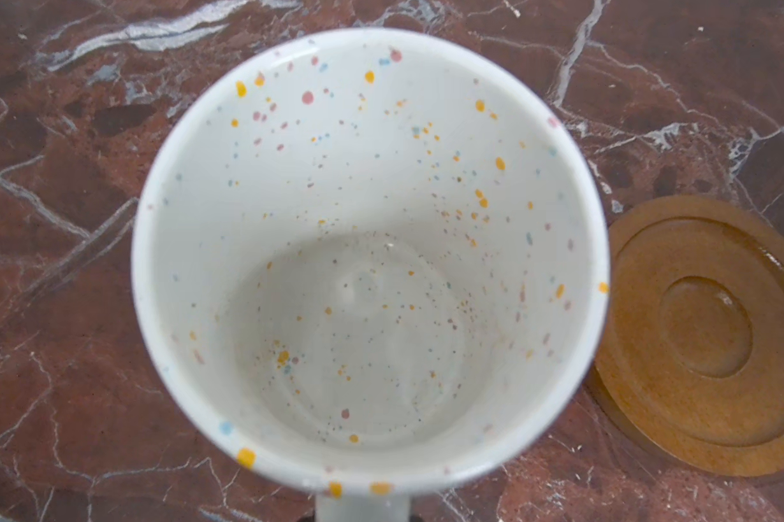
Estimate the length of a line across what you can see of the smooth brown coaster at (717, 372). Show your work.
Real size ≈ 10.7 cm
Edges: (703, 469), (740, 211)
Size in the image = √((740 − 703)² + (469 − 211)²) = 261 px
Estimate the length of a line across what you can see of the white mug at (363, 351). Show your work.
Real size ≈ 8.0 cm
Edges: (200, 430), (605, 235)
Size in the image = √((605 − 200)² + (430 − 235)²) = 449 px
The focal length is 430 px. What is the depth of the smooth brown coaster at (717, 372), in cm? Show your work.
Distance from the camera = focal length × real size ÷ size in the image = 430 × 10.7 ÷ 261 = 17.6 cm
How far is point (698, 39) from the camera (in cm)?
22.6
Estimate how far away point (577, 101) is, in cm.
21.3
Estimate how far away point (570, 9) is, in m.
0.227
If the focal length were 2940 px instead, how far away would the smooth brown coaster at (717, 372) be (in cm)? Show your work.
Distance from the camera = focal length × real size ÷ size in the image = 2940 × 10.7 ÷ 261 = 120.5 cm
